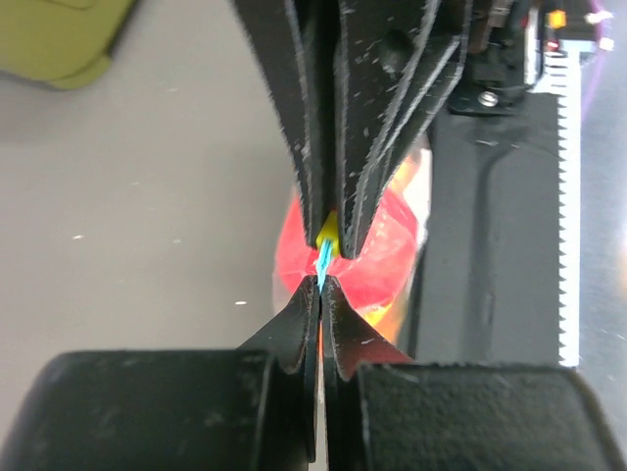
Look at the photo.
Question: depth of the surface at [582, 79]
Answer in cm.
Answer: 36.1 centimetres

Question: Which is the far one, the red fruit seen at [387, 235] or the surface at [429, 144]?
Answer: the surface at [429, 144]

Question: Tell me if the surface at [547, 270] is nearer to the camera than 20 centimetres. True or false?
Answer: false

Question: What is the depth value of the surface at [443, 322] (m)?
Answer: 0.325 metres

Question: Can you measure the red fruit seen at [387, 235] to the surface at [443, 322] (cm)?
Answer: 17.5 centimetres

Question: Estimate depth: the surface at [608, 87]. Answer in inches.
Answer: 14.0 inches

